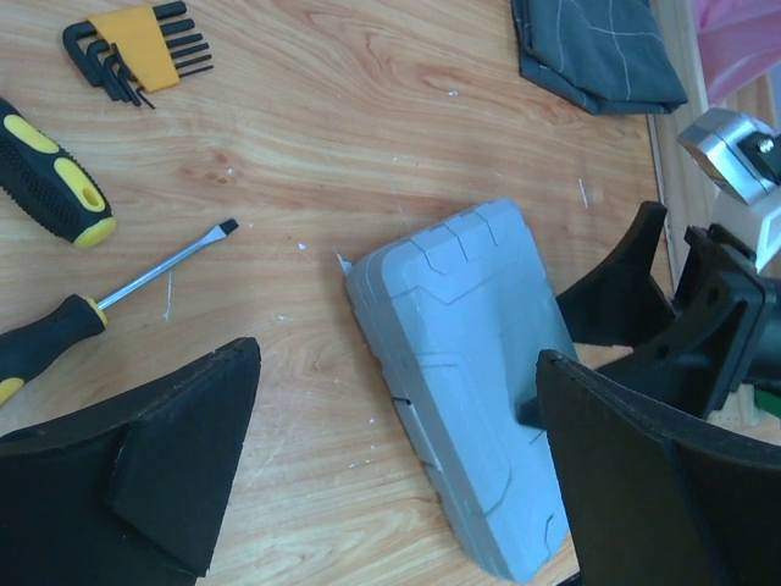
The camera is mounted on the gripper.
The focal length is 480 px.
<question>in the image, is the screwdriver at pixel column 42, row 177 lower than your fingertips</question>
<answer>No.</answer>
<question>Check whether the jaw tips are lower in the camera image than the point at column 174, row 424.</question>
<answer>No.</answer>
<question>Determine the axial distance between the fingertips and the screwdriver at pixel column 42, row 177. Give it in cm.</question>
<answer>5.8 cm.</answer>
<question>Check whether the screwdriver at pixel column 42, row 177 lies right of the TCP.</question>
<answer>No.</answer>
